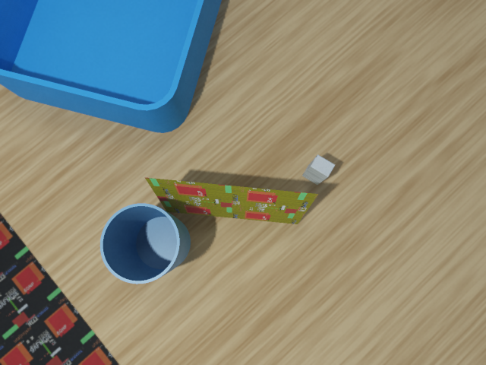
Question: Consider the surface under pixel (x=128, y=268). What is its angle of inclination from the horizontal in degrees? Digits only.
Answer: 88

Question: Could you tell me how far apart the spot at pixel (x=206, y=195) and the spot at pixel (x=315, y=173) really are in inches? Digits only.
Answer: 4.7

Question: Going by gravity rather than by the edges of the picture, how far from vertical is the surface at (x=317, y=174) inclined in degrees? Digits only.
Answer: 1

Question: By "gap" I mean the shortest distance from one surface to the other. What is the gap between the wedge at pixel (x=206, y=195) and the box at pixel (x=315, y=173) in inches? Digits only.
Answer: 1.3

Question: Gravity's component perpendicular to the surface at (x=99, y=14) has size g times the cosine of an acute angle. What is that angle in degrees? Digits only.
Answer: 0

